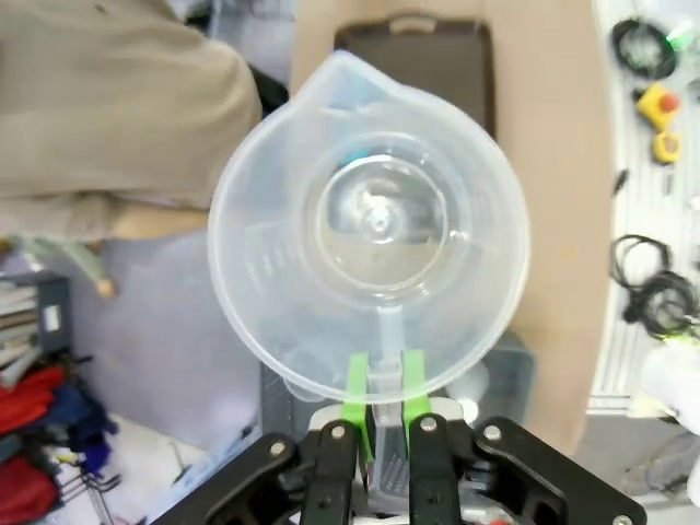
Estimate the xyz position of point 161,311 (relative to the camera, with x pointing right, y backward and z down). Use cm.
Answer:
(-107.0, -203.5, 23.6)

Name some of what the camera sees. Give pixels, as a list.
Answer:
- clear measuring beaker [372, 230]

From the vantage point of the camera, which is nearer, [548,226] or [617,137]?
[548,226]

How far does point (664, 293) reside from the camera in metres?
0.655

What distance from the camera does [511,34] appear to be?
1.922 feet

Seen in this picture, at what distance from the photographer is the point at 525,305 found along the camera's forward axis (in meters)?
0.646

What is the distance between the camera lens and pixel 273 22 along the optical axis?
1.627m

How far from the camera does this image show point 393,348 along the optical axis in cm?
14.4

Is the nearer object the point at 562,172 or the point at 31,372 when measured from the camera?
the point at 562,172

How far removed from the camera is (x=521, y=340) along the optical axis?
0.612m

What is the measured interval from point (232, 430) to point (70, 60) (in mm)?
2018

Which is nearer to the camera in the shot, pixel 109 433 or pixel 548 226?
pixel 548 226

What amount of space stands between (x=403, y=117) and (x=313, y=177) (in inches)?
1.85

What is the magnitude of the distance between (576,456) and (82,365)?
3085mm

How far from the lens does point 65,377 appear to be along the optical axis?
212.0 centimetres

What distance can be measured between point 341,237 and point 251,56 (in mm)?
1876

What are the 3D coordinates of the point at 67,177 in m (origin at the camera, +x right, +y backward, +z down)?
(-0.394, -0.438, -0.126)

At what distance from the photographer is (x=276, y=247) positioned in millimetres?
144
